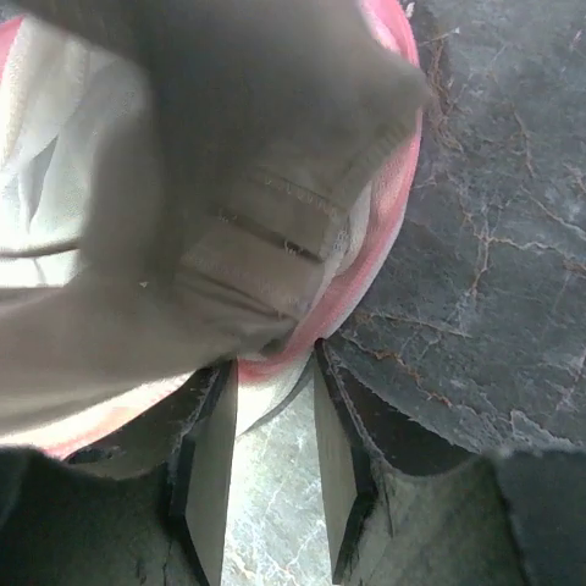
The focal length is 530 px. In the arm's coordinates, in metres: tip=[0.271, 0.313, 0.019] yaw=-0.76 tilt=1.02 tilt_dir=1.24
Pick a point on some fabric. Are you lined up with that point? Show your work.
Fabric: at (274, 256)
Where the gripper would land if lowered vertically: (275, 354)
Error right in the image ~ 0.006 m
Error up in the image ~ 0.027 m
Image right, in the arm's axes = (cos(yaw), sin(yaw)) = (cos(-0.76), sin(-0.76)) = (0.725, -0.689)
Image up, in the arm's axes = (-sin(yaw), cos(yaw)) = (0.689, 0.725)
Move = error right * image right + error up * image up = 0.006 * (0.725, -0.689) + 0.027 * (0.689, 0.725) = (0.023, 0.015) m
Goal = tip + move = (0.271, 0.313) + (0.023, 0.015) = (0.294, 0.328) m
Length of the move = sqrt(0.023**2 + 0.015**2) = 0.027 m
Lined up (within 0.02 m)? 0.027 >= 0.02, so no
